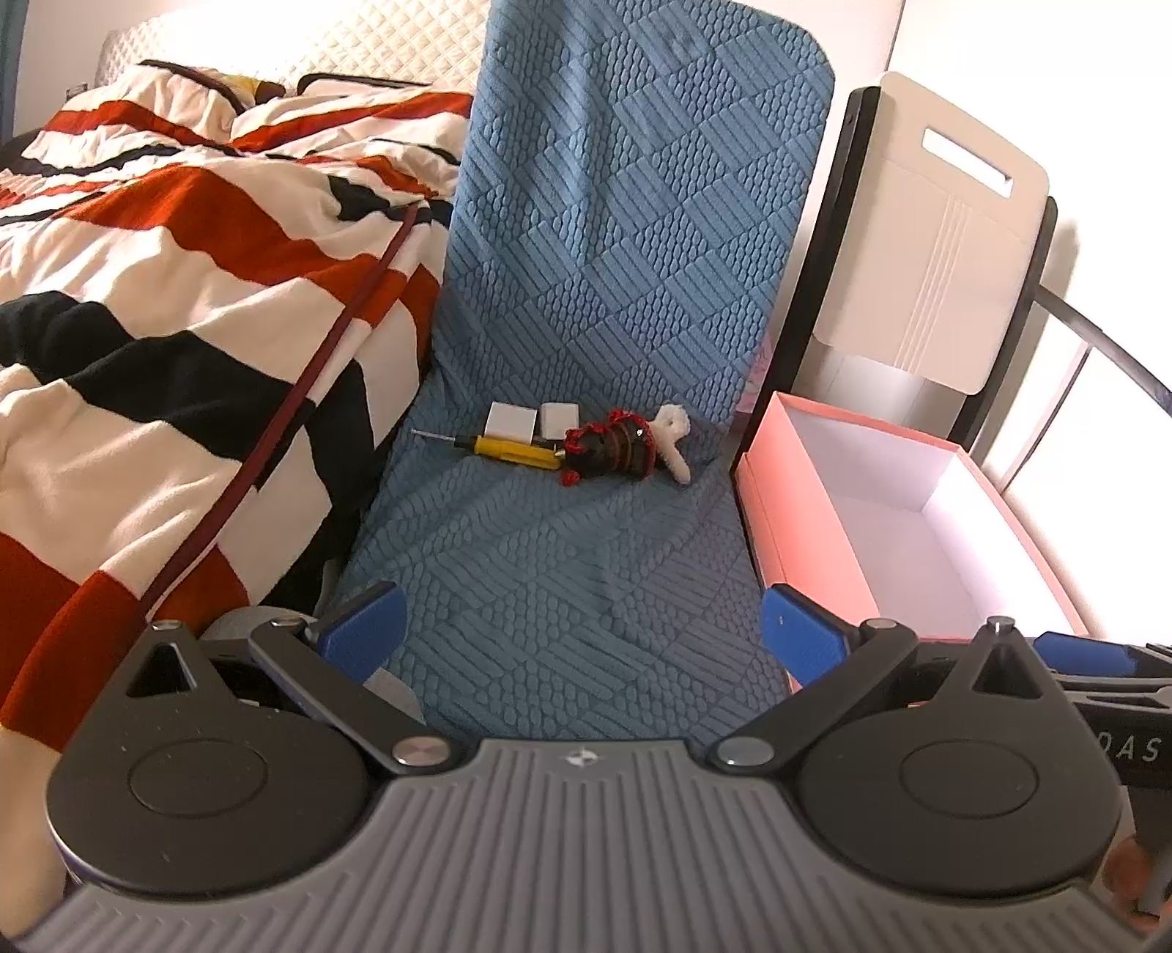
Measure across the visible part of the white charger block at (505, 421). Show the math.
True size ≈ 5.1 cm
Endpoints: (488, 418), (534, 427)
Apparent size = √((534 - 488)² + (427 - 418)²) = 47 px
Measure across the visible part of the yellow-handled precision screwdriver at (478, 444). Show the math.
True size ≈ 16.1 cm
Endpoints: (411, 431), (561, 461)
Apparent size = √((561 - 411)² + (461 - 431)²) = 153 px
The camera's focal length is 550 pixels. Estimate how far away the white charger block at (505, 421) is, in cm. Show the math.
Depth = focal length × true size / apparent size = 550 × 5.1 / 47 = 59.7 cm
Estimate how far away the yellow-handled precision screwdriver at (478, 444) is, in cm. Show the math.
Depth = focal length × true size / apparent size = 550 × 16.1 / 153 = 57.9 cm
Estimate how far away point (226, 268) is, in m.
0.390
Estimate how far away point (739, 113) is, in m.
0.461
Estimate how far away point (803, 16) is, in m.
1.082
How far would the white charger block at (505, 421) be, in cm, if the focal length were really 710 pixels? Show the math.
Depth = focal length × true size / apparent size = 710 × 5.1 / 47 = 77.0 cm
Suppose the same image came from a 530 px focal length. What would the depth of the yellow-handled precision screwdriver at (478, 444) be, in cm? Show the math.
Depth = focal length × true size / apparent size = 530 × 16.1 / 153 = 55.8 cm
